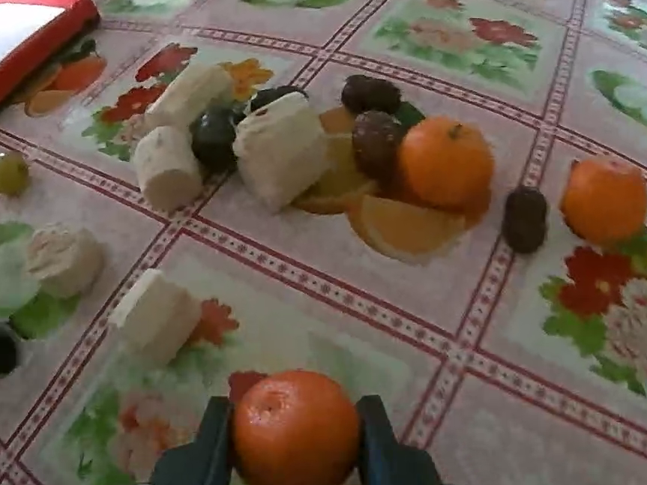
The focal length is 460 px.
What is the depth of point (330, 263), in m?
0.166
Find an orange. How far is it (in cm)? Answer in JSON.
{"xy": [295, 426], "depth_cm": 9.9}
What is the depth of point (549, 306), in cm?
14.5
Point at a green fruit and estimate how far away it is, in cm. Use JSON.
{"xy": [7, 175], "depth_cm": 20.0}
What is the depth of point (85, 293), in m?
0.175
